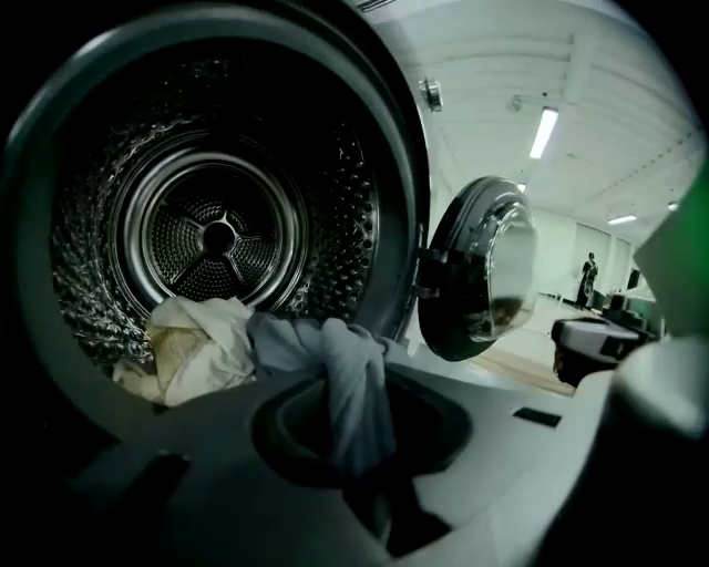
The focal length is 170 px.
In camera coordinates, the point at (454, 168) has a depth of 324.8 centimeters.
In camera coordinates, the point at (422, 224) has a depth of 25.9 centimeters.
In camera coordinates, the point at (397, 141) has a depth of 15.4 centimeters.
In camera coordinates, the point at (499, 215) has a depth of 24.0 centimeters.
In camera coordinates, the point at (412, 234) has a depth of 24.8 centimeters.
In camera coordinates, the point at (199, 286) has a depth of 38.0 centimeters.
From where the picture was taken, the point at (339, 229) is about 48.9 centimeters away.
